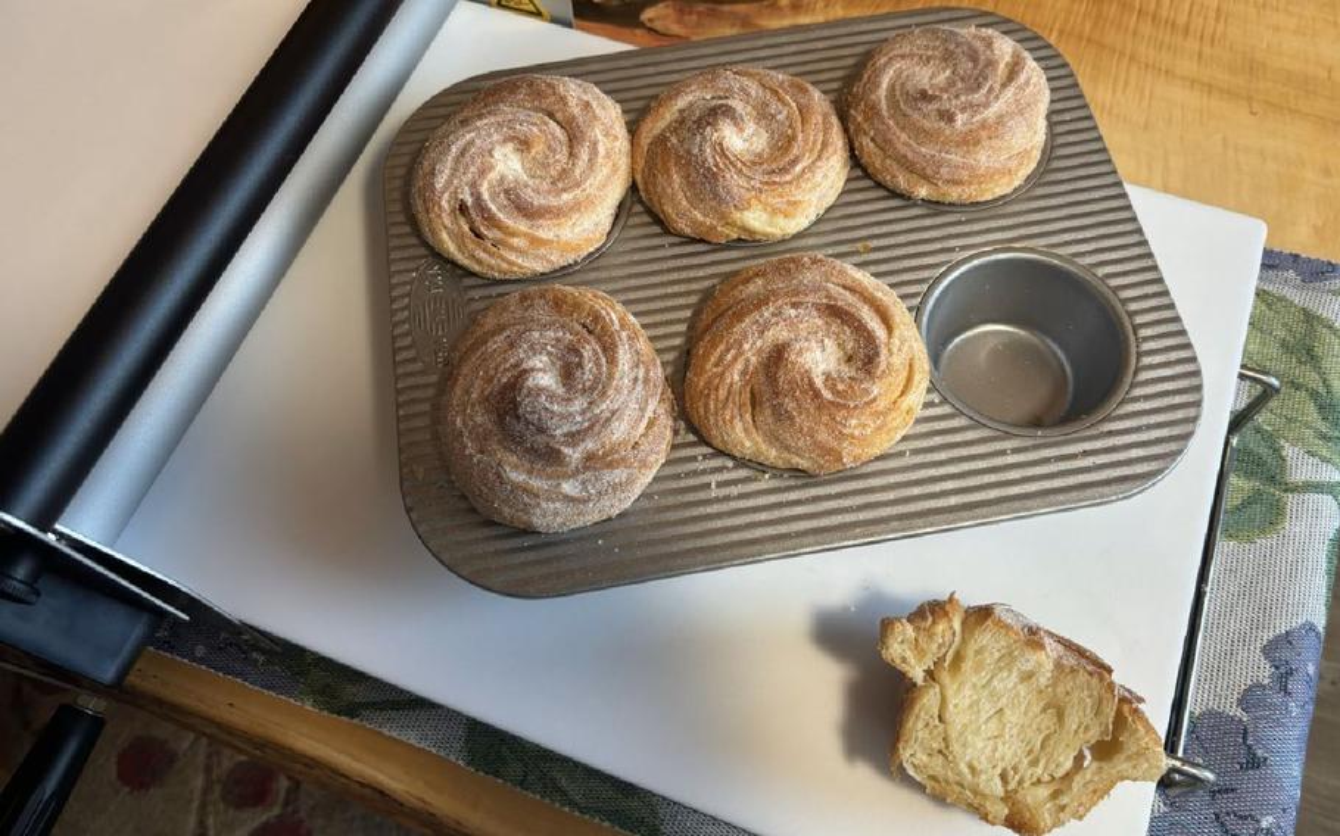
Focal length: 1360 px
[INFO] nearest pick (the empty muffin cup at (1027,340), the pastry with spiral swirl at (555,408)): pastry with spiral swirl
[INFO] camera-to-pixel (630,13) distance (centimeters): 56
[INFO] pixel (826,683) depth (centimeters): 42
